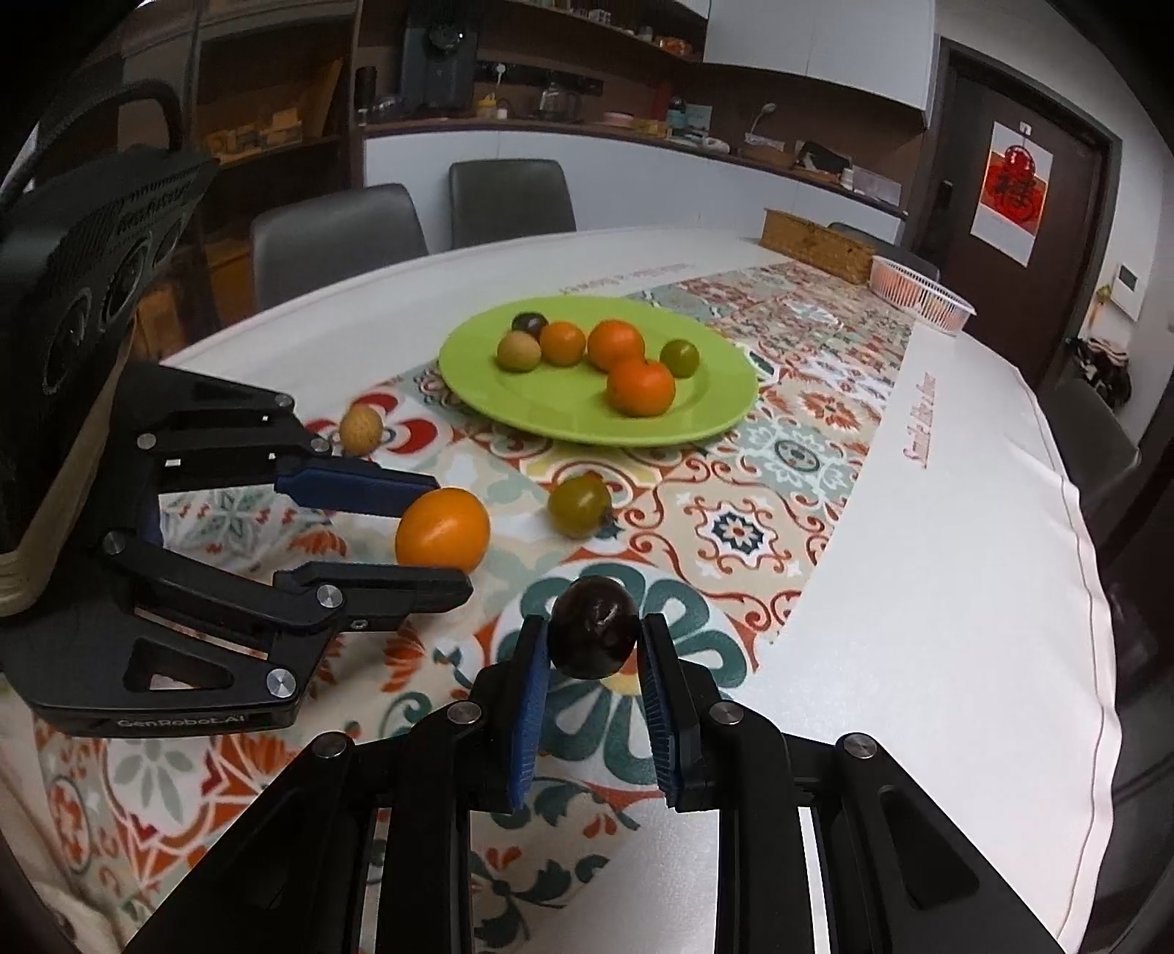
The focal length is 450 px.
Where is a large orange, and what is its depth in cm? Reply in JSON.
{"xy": [442, 528], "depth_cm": 13.7}
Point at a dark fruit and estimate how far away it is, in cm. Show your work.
Pixel: (593, 630)
Endpoints: (581, 679), (606, 577)
Size in the image = √((606 − 581)² + (679 − 577)²) = 105 px
Real size ≈ 2.8 cm
Distance from the camera = focal length × real size ÷ size in the image = 450 × 2.8 ÷ 105 = 12.0 cm
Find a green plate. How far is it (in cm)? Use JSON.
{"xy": [577, 419], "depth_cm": 24.3}
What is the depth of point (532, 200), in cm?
100.6
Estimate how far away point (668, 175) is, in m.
1.42
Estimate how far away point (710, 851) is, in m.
0.11
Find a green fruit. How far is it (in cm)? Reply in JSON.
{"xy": [679, 356], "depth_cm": 29.9}
